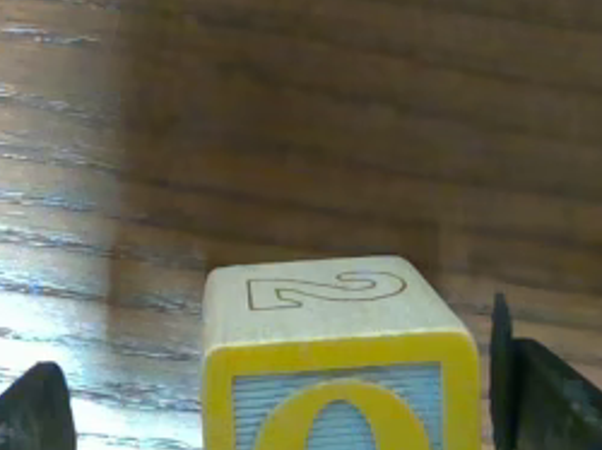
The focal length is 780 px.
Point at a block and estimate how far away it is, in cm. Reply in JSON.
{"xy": [340, 352], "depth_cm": 8.2}
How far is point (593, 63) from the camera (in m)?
0.111
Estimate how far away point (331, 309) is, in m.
0.091
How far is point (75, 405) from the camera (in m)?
0.112
